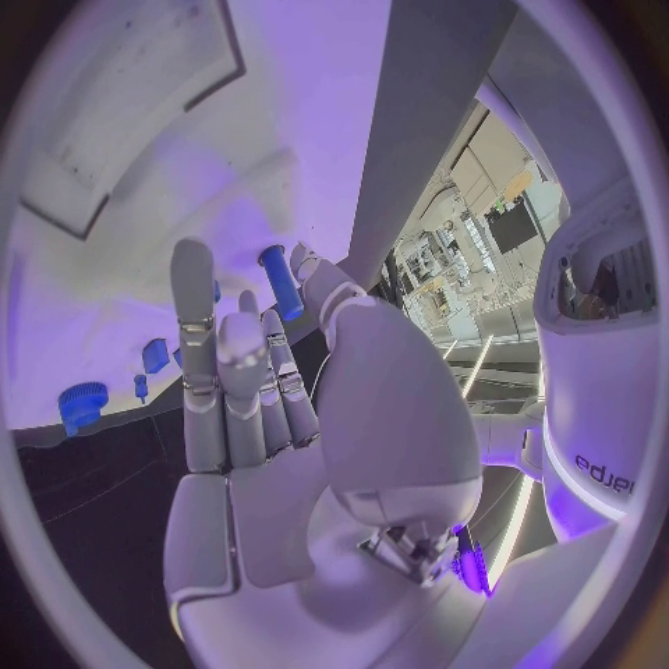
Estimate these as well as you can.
hey which is further back, the small blue peg at <280, 279> or the surface at <279, 147>
Answer in JSON. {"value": "small blue peg at <280, 279>"}
Which is closer to the camera if you compare the surface at <455, 166> and the surface at <259, 269>? Answer in JSON. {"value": "surface at <259, 269>"}
Find how much deeper the surface at <357, 266> is than the surface at <289, 312> in this image. Use centimetres. Answer in JSON. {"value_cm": 19.5}
